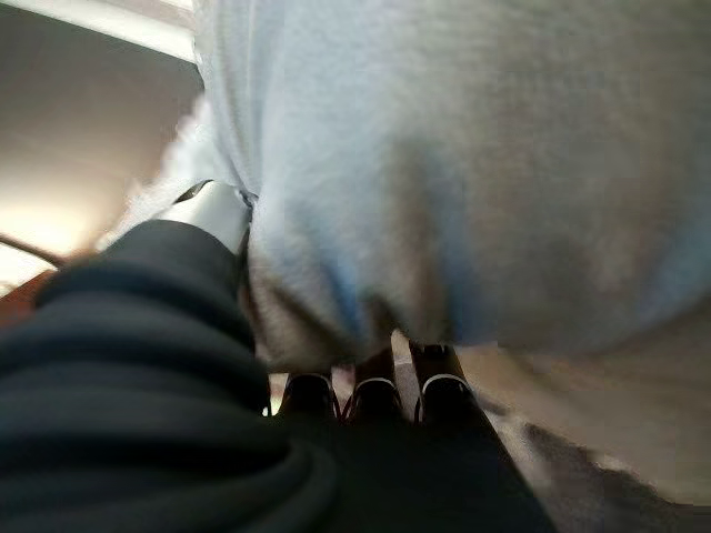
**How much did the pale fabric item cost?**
Can't tell from the photo

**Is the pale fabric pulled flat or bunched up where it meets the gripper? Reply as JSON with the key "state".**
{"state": "bunched up"}

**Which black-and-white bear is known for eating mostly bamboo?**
The giant panda

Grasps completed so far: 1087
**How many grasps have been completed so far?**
So far, 1087 grasps have been completed.

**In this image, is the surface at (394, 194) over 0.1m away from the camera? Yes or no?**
No.

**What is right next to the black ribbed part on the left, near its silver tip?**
A pale grey fabric item is next to the silver tip of the black ribbed part.

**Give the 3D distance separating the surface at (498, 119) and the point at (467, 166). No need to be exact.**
0.01m.

